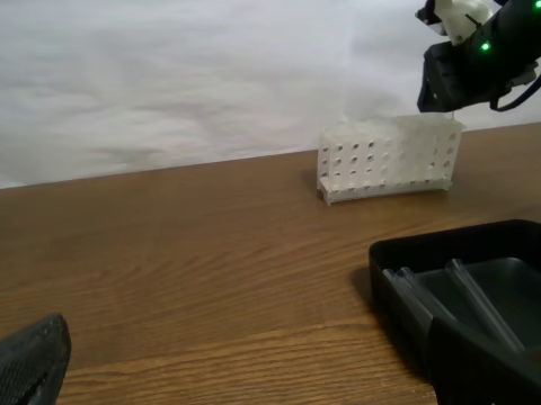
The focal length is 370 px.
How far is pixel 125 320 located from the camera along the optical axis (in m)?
0.325

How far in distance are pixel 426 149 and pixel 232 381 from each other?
0.383 m

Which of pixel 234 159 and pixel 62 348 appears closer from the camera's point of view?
pixel 62 348

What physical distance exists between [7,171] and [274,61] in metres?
0.468

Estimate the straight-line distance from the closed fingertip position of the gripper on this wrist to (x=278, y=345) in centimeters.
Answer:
21.9

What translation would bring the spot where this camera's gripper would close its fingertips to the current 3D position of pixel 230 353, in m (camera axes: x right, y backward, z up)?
(-0.026, -0.196, -0.087)

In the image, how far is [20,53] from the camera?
1.608ft

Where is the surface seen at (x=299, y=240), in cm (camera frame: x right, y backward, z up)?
(3.3, -42.9, -4.4)

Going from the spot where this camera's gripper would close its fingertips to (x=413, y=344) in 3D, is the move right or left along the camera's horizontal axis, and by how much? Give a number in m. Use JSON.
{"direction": "right", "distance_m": 0.114}

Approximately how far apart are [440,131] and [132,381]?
452 millimetres

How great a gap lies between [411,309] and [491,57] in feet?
0.826

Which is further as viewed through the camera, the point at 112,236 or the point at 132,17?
the point at 132,17

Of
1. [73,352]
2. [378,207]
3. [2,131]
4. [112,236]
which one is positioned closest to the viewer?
[73,352]

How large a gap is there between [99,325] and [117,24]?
41.2 cm

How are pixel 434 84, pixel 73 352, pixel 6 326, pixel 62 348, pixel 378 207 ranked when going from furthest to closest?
1. pixel 378 207
2. pixel 434 84
3. pixel 6 326
4. pixel 73 352
5. pixel 62 348

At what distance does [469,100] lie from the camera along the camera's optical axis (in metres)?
0.387

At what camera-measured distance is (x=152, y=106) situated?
567mm

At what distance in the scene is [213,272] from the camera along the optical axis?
1.248 ft

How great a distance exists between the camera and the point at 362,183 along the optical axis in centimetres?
50.0

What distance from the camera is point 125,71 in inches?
20.98

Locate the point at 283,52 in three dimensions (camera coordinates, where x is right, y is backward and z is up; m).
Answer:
(0.020, -0.573, 0.235)

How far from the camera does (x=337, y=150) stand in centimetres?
46.6

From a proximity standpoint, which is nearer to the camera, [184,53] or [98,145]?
[184,53]

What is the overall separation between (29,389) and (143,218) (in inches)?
16.28

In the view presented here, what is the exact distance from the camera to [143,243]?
16.84 inches

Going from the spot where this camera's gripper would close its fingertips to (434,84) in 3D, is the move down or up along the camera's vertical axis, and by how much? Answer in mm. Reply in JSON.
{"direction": "up", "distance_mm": 163}

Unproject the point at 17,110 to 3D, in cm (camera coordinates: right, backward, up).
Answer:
(-38.3, -52.4, 13.9)
